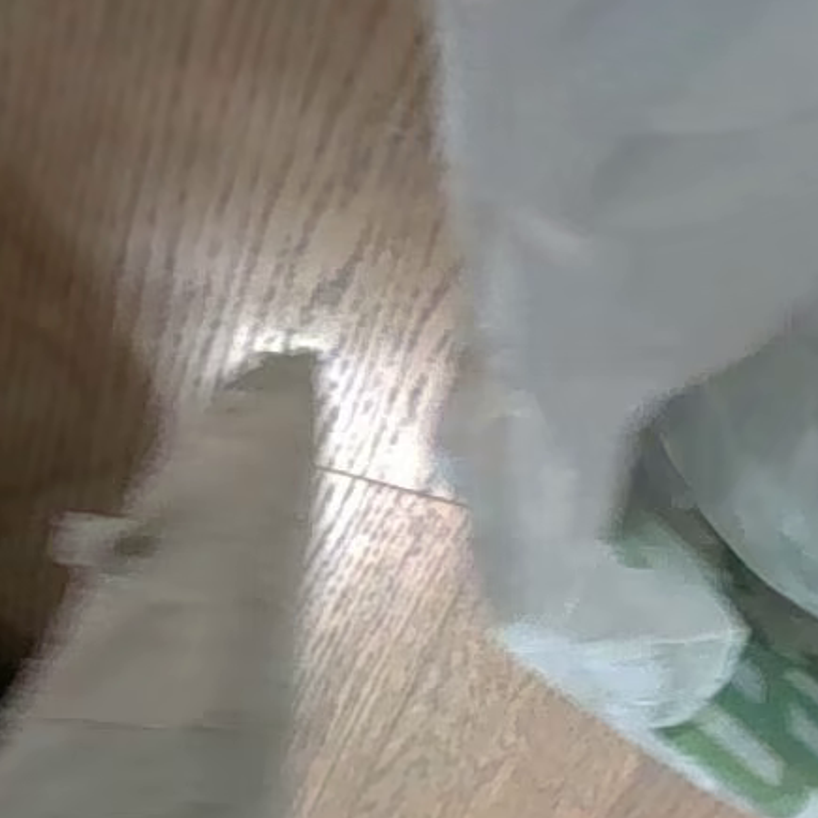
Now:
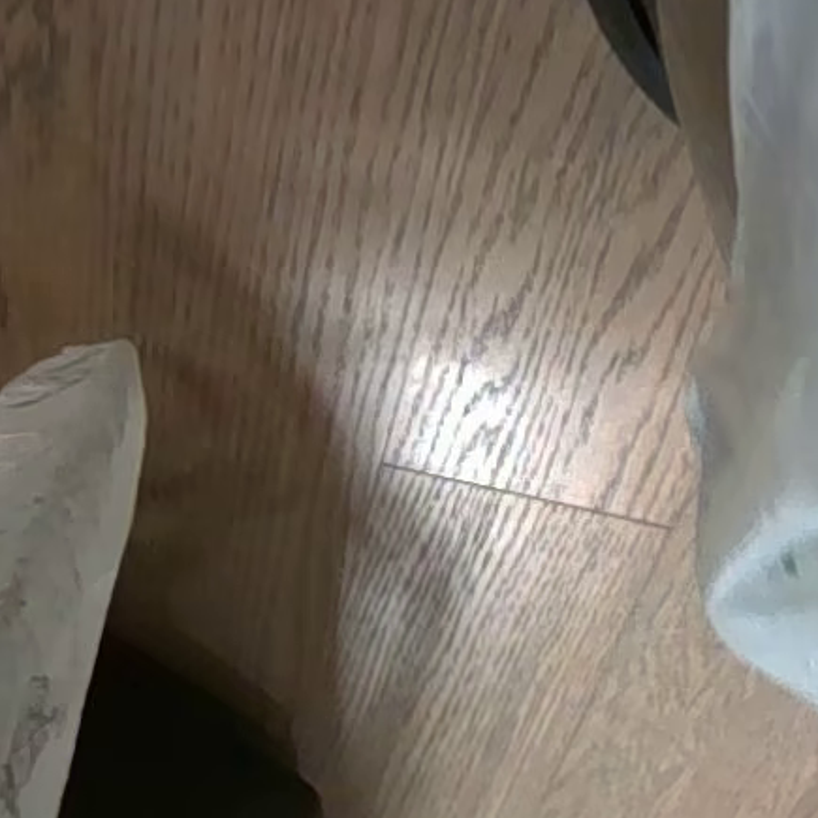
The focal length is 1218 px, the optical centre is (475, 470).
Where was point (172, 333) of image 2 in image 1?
out of view
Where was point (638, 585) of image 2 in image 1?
[463, 573]
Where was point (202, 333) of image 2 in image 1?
[11, 285]
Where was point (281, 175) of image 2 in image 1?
[101, 121]
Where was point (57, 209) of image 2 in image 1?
out of view
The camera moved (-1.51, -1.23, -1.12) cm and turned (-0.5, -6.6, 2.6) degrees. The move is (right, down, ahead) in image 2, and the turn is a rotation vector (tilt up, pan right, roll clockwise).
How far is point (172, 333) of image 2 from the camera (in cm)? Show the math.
In image 1: out of view, so can't triangulate
Estimated depth ≈ 48.1 cm
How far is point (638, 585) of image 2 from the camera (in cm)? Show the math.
In image 1: (463, 573)
Lens distortion: small
Corrected for the turn = (463, 573) rotated by (0.5, 6.6, -2.6) degrees = (608, 560)
Disparity in x = 608 - 638 = -30 px
Pixels from centre = 608 - 475 = 133 px
Depth = (focal length × move right - pixels from centre × move ahead) / disparity = (1218 × (-1.51) - 133 × (-1.12)) / (-30) = (-1839.18 - (-148.96)) / (-30) = -1690.22 / (-30) = 56.3 cm
